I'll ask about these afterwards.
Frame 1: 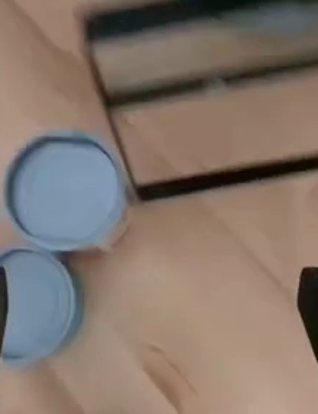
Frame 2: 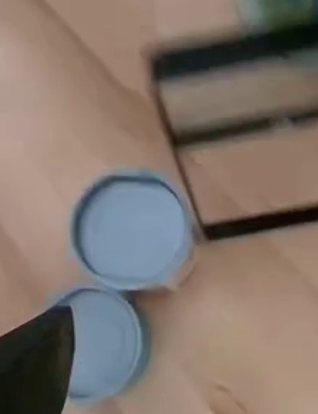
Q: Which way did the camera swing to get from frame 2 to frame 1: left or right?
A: right
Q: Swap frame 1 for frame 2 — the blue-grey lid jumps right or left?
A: right
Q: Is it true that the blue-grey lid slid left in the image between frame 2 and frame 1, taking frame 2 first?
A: yes
